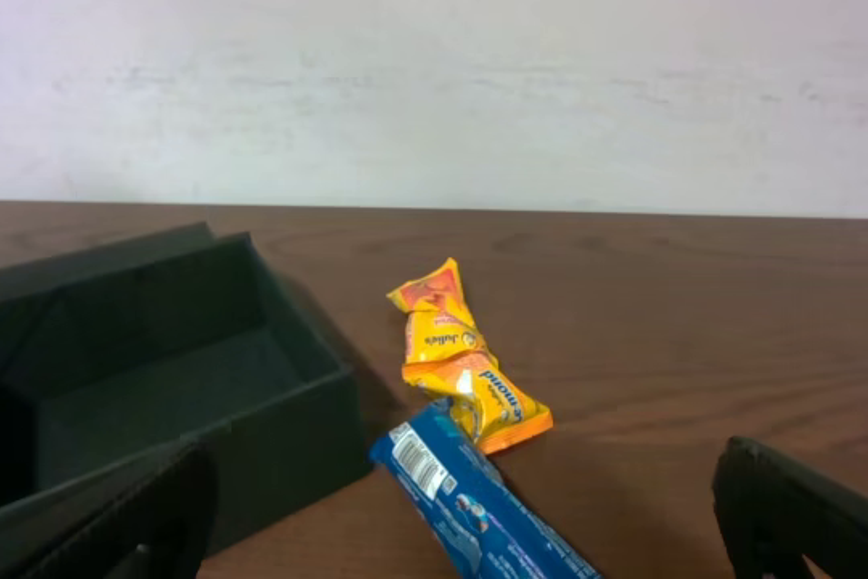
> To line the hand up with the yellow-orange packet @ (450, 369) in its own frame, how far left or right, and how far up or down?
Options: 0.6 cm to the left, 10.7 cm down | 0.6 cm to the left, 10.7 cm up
0.6 cm to the left, 10.7 cm down
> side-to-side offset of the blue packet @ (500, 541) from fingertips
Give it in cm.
1.7 cm to the right
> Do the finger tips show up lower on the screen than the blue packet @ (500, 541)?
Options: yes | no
no
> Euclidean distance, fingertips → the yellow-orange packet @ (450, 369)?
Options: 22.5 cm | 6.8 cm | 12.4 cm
22.5 cm
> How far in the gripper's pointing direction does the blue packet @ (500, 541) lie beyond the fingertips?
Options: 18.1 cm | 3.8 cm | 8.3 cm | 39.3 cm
8.3 cm
